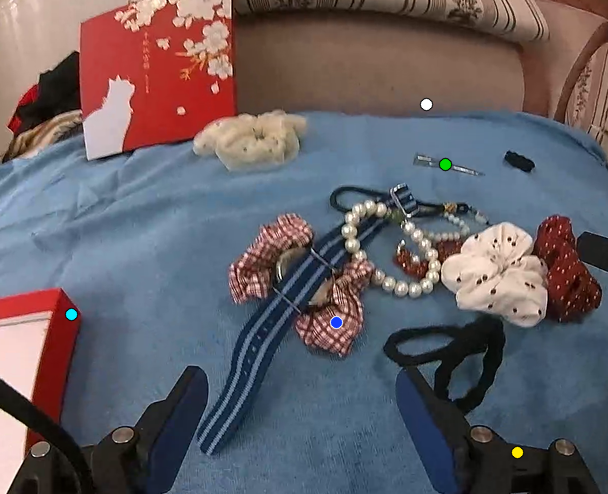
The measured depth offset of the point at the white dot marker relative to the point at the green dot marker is 15 centimeters.
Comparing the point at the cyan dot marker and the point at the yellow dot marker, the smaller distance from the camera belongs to the point at the yellow dot marker.
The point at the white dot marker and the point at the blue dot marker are 47 centimeters apart.
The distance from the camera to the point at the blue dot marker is 17 centimeters.
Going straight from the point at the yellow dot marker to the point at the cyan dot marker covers 25 centimeters.
